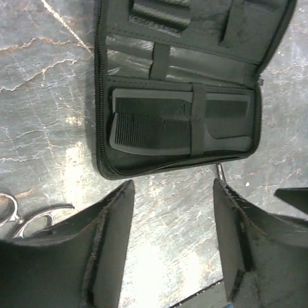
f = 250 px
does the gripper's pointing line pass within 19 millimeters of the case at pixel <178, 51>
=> Yes
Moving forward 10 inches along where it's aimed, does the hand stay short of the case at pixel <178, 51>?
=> No
